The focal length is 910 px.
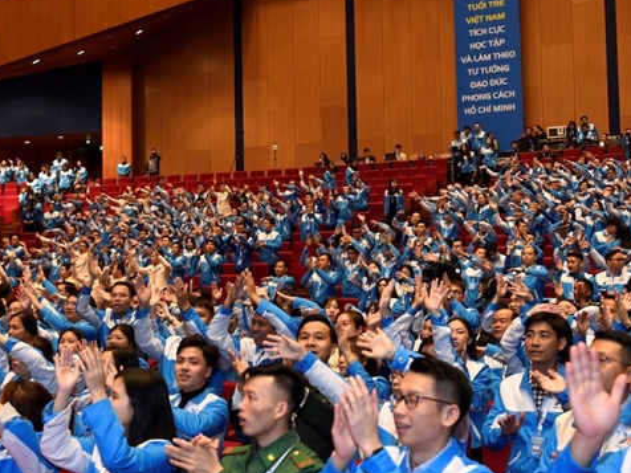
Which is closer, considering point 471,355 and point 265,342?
point 265,342

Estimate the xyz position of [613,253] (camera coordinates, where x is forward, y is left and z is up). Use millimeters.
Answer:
(7365, -2348, -134)

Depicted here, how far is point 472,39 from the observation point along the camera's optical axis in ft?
52.3

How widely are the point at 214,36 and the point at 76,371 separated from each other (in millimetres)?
16139

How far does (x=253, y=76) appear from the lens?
58.2 ft

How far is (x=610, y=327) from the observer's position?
4246 millimetres

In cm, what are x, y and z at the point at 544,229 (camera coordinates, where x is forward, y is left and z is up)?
(1004, -247, 7)

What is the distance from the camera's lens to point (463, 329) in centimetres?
458

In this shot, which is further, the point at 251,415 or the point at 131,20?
the point at 131,20

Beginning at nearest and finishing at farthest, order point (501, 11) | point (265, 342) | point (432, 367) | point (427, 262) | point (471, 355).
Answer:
point (432, 367)
point (265, 342)
point (471, 355)
point (427, 262)
point (501, 11)

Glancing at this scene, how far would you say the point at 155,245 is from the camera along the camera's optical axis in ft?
37.1

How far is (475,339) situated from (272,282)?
388 cm

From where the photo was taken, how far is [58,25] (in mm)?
16148

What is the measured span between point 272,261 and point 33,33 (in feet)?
25.1

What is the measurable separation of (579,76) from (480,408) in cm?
1254

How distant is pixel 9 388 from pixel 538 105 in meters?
13.8

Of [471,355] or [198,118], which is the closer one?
[471,355]

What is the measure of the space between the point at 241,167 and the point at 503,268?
31.9 feet

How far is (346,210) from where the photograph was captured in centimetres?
1201

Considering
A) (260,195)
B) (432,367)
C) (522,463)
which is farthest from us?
(260,195)

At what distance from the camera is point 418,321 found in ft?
18.8

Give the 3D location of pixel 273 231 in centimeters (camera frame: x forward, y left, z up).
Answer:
(1150, 53, 7)

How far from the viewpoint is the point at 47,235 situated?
14.0 meters
